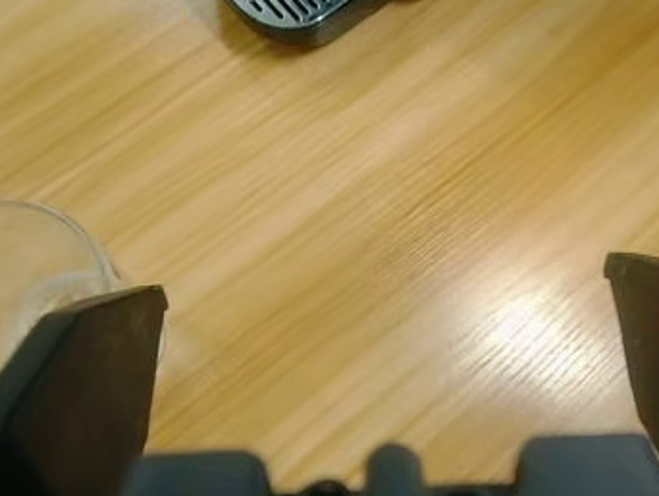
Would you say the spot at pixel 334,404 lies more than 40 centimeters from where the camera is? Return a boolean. false
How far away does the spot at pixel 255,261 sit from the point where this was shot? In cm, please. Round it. I'd say 30 centimeters.
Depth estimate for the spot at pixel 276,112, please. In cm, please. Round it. Roughly 33 centimeters from the viewpoint.
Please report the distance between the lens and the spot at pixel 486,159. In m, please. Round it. I'd estimate 0.32 meters.
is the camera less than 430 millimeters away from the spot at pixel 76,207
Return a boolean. true
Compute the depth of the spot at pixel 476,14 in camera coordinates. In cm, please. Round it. Around 35 centimeters.
